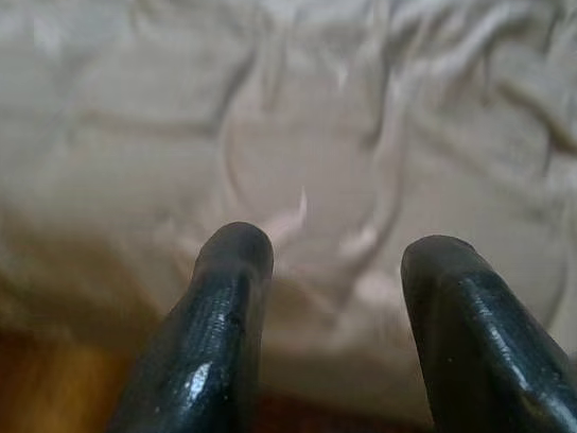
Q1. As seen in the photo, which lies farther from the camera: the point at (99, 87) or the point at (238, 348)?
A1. point at (99, 87)

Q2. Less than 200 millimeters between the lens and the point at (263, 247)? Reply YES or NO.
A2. YES

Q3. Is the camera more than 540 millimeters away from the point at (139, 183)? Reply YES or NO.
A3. NO

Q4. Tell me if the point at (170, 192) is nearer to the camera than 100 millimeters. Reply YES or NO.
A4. NO

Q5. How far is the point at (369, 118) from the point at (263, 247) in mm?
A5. 283

